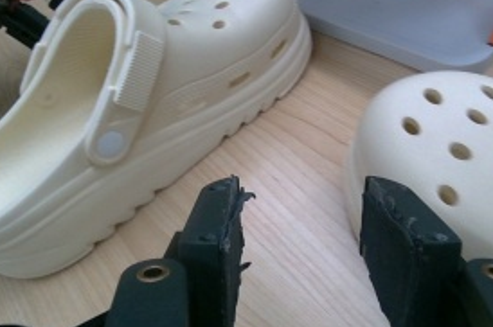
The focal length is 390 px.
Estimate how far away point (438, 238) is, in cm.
7.3
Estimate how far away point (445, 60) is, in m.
0.254
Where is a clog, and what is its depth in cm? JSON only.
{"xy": [152, 76], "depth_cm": 19.9}
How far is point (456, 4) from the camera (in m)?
0.286
